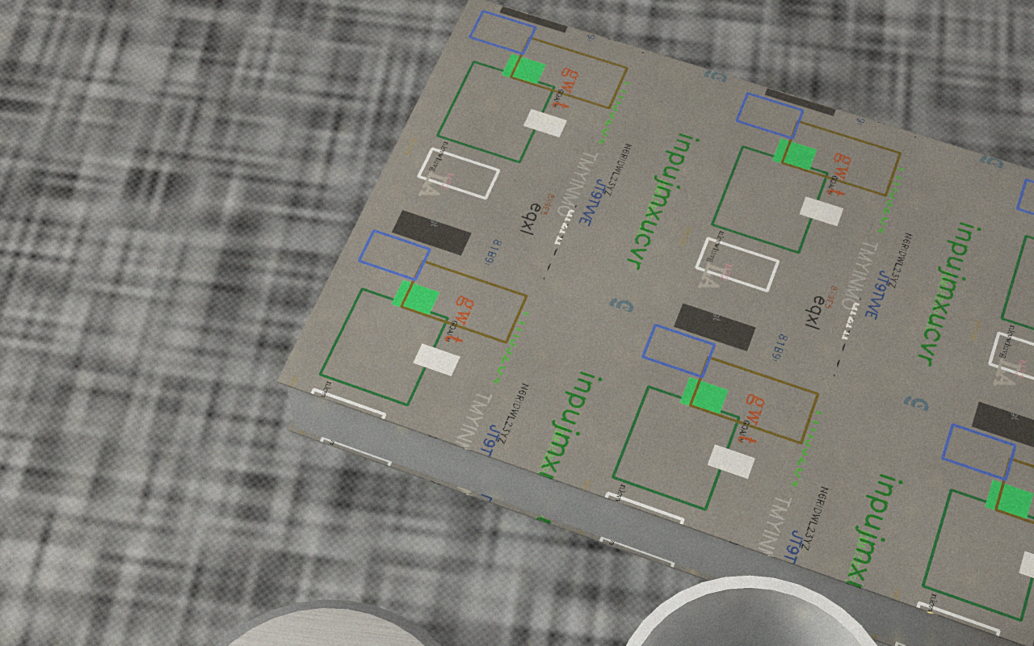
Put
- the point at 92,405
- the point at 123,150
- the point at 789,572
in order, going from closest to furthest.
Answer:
the point at 789,572, the point at 92,405, the point at 123,150

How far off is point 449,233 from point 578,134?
2.16 inches

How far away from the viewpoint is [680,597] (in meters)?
0.432

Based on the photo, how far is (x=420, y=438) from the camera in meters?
0.547

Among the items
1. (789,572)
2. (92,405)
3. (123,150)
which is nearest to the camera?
(789,572)

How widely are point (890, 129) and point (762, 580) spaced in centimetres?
20.8

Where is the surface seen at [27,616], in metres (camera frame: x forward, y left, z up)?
(0.546, 0.143, -0.086)

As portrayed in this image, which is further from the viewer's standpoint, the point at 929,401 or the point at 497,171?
the point at 497,171

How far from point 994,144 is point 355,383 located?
0.781 ft

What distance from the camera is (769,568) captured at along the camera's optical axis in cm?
53.3

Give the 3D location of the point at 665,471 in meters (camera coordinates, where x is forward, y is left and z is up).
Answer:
(0.534, -0.042, -0.042)

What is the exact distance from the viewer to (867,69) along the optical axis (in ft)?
2.117

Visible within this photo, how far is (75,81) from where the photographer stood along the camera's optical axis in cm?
64.0

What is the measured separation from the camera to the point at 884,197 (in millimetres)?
580

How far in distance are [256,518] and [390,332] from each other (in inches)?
2.75

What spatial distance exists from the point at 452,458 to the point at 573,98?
4.98 inches

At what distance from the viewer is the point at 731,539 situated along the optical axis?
52.4 centimetres

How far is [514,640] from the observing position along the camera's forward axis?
54.4 cm

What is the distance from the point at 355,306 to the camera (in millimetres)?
559

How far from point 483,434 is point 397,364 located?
0.112 feet

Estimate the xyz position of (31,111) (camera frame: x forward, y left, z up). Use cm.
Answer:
(63.4, 16.5, 7.2)
